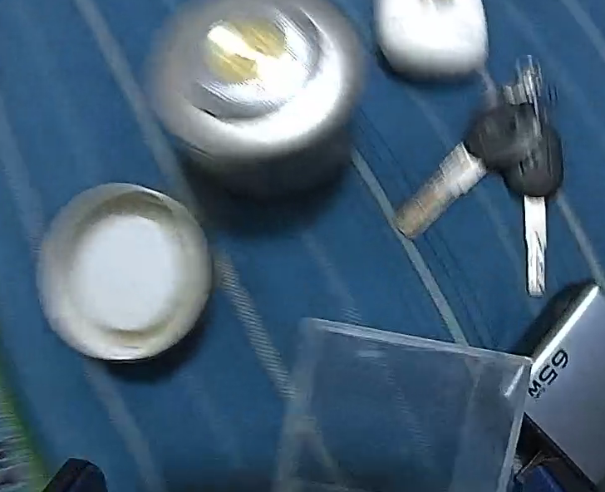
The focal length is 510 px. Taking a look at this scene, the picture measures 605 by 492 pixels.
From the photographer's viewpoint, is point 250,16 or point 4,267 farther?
point 4,267

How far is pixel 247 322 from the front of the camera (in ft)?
0.60

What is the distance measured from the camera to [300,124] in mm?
147

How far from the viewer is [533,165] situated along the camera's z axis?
176 mm

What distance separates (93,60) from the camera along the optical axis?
20.9 centimetres

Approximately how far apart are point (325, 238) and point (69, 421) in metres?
0.13

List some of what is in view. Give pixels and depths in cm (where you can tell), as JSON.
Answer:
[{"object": "silver power bank", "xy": [599, 373], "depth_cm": 14.8}, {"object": "grey tin", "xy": [258, 82], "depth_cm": 14.8}, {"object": "white case", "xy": [429, 16], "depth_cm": 17.7}, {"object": "clear plastic box", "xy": [391, 440]}, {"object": "round tin lid", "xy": [125, 269], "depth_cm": 17.1}]

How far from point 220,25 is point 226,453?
0.15m

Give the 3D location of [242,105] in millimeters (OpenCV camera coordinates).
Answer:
(-18, -42, 147)

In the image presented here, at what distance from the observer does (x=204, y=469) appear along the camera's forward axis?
17.5 cm

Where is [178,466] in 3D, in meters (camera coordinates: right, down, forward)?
(-0.048, 0.082, 0.176)

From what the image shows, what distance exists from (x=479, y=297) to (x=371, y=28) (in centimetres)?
11.5

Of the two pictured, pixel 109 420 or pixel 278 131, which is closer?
pixel 278 131

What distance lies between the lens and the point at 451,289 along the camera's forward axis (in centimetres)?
17.5

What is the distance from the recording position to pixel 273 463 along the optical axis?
0.567 feet

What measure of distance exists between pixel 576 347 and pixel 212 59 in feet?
0.49

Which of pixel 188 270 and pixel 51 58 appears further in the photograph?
pixel 51 58

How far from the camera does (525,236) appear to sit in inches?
6.90
